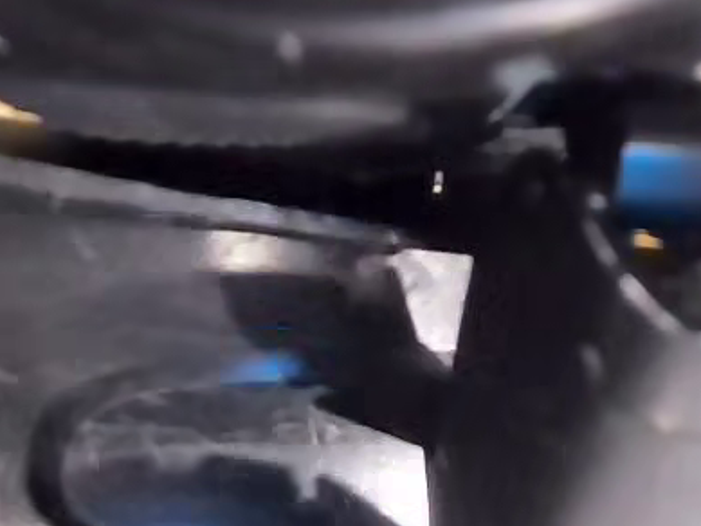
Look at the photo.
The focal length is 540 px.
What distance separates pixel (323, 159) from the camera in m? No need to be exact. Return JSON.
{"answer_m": 0.07}
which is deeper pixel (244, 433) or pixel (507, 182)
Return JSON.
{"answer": "pixel (244, 433)"}
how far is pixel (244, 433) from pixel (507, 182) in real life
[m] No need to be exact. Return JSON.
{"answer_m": 0.06}
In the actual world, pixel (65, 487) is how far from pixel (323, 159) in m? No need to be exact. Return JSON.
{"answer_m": 0.07}
